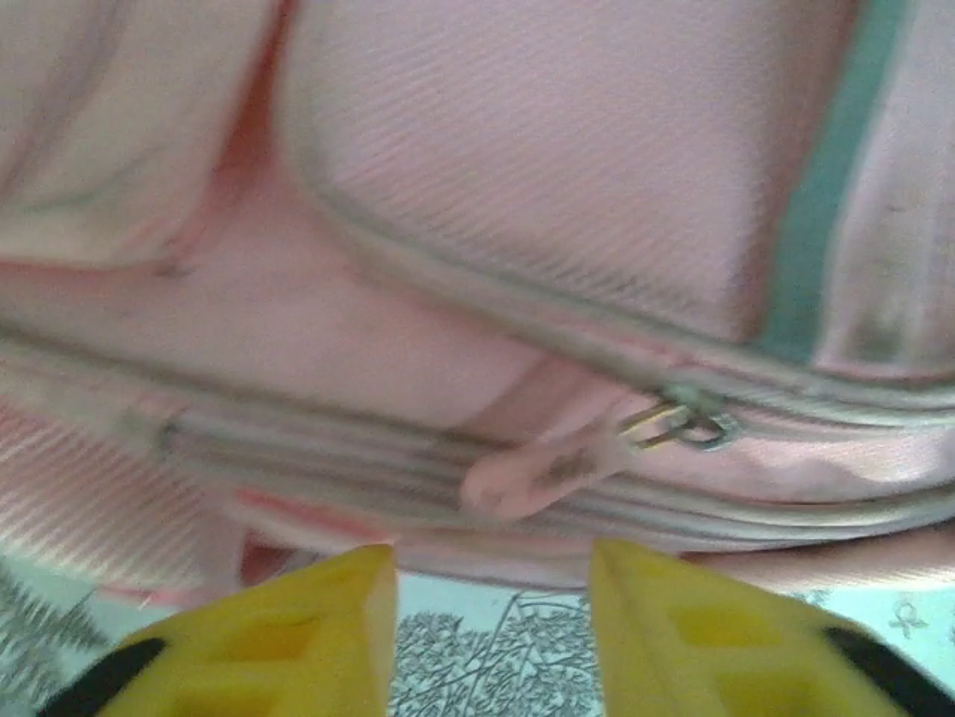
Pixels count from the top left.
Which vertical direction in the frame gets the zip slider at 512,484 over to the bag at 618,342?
up
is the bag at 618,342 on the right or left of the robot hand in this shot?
right
